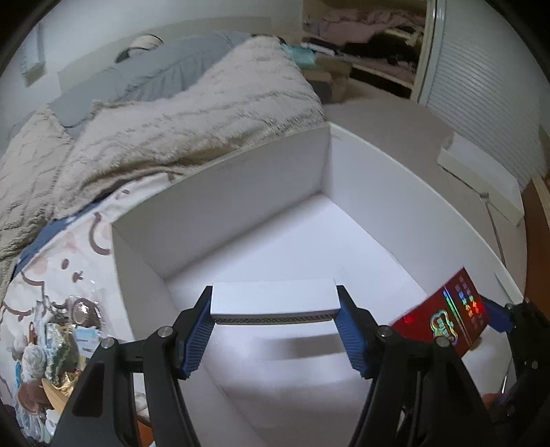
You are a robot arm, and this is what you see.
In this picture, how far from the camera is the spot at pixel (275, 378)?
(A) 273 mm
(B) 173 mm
B

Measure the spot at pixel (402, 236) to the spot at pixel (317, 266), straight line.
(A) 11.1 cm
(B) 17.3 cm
A

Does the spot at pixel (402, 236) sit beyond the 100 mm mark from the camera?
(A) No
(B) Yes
B

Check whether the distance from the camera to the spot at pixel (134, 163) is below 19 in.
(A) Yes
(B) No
A

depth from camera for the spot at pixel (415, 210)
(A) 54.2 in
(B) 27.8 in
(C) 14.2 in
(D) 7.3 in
D

